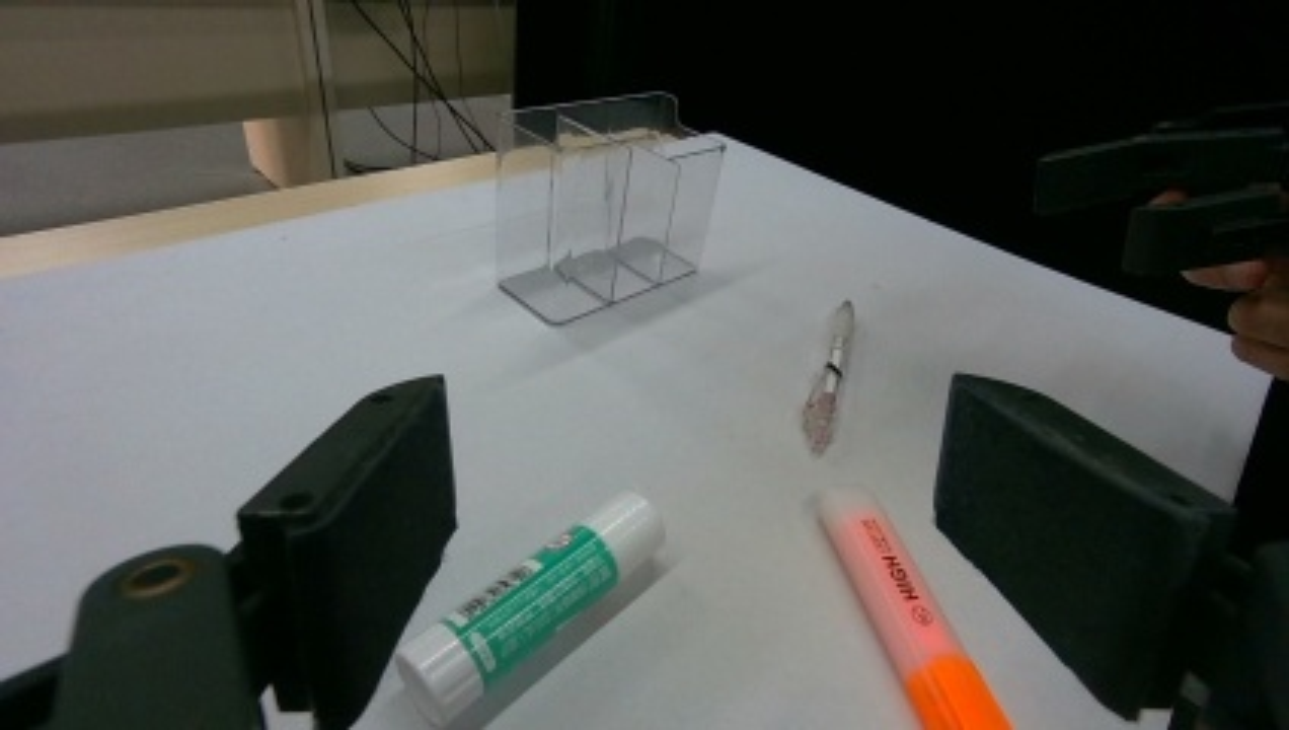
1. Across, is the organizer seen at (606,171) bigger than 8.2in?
No
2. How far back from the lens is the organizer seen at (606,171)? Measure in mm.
About 343mm
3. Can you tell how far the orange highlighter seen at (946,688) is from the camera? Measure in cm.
About 21.0cm
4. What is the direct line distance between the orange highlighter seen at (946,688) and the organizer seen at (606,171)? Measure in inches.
About 10.6in
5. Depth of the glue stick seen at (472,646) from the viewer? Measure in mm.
About 191mm
